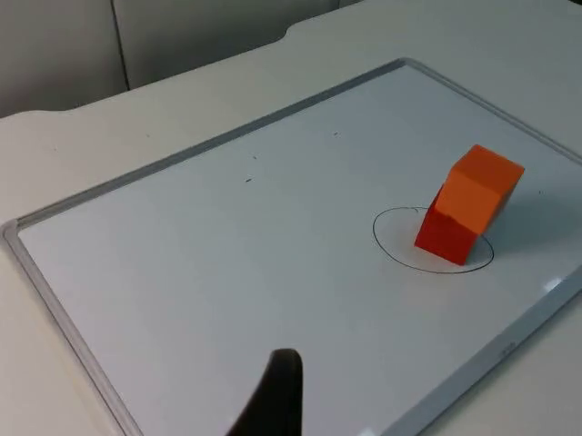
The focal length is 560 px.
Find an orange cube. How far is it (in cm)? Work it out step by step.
Position in the image: (482, 181)
Endpoints: (458, 221), (497, 153)
Size in the image = √((497 - 458)² + (221 - 153)²) = 78 px
Actual size ≈ 6.9 cm
Distance from the camera = focal length · actual size / size in the image = 560 · 6.9 / 78 = 49.5 cm
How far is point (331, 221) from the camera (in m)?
0.57
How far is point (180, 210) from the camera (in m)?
0.58
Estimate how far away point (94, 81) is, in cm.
77.8
